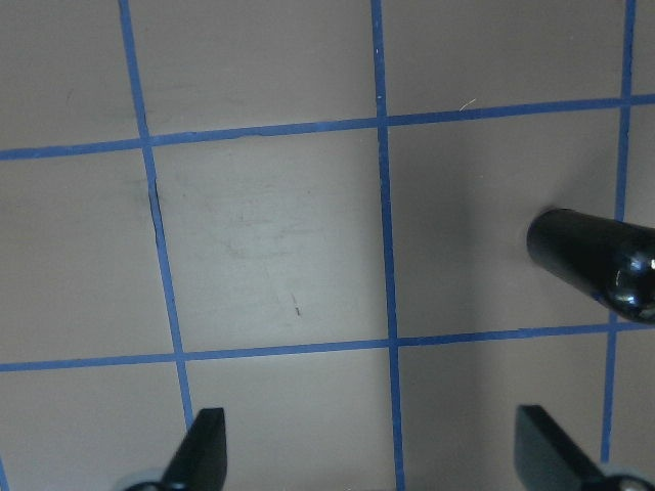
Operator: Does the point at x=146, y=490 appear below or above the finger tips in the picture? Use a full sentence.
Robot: In the picture, the point at x=146, y=490 is below the finger tips.
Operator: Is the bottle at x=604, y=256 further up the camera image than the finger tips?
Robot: Yes.
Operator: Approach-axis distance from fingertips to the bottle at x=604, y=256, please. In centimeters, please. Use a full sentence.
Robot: Along where the gripper points, the separation between its tips and the bottle at x=604, y=256 is 22.9 centimeters.
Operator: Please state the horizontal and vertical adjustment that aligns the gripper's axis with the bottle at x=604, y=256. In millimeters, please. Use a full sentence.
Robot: In the end effector's frame, pointing the fingers straight at the bottle at x=604, y=256 calls for a shift of 208 millimeters to the right and 25 millimeters up.
